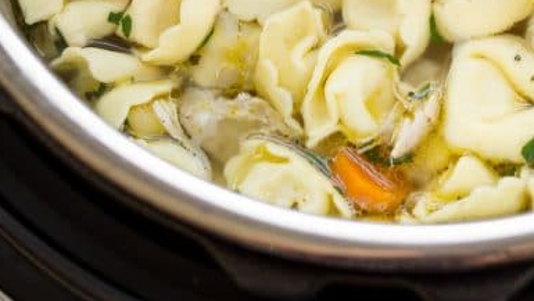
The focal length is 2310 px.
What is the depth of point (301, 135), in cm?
56.0
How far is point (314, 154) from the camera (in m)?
0.559
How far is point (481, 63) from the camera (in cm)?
56.3
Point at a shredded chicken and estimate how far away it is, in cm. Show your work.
Pixel: (226, 121)
Endpoints: (181, 117), (287, 125)
Size in the image = √((287 − 181)² + (125 − 117)²) = 106 px
True size ≈ 2.6 cm
Distance = focal length × true size ÷ size in the image = 2310 × 2.6 ÷ 106 = 56.7 cm
